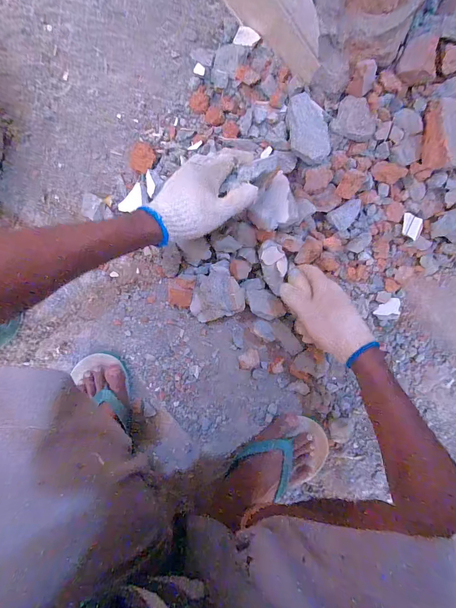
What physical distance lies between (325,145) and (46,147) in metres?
0.46

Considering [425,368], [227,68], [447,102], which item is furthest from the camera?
[425,368]

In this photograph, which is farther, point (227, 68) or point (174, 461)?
point (174, 461)

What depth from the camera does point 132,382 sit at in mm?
543

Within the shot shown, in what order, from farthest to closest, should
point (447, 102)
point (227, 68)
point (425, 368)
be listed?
point (425, 368) > point (227, 68) > point (447, 102)

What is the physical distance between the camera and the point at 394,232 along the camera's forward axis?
0.51 metres

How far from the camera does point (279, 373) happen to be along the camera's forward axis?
0.55 m

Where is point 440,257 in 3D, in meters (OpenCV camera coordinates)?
(0.366, -0.081, 0.513)

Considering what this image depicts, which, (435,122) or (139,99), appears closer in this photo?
(435,122)

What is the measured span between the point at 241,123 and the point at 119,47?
0.818ft

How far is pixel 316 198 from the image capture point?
0.48 meters

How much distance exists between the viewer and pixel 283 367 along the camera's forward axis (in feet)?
1.79

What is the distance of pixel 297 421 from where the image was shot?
532 mm

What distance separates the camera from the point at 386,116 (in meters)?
0.43

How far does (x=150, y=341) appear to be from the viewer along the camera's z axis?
21.30 inches

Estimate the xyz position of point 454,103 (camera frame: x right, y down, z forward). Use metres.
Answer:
(0.315, -0.280, 0.414)

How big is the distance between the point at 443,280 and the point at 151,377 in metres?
0.55

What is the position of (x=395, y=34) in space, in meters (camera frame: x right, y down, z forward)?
(0.209, -0.337, 0.371)

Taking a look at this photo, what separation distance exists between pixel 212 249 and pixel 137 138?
23.7 cm

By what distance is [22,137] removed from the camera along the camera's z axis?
1.643 ft

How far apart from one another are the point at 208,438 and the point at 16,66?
0.72 metres

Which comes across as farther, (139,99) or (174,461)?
(174,461)

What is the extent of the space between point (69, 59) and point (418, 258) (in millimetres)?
680
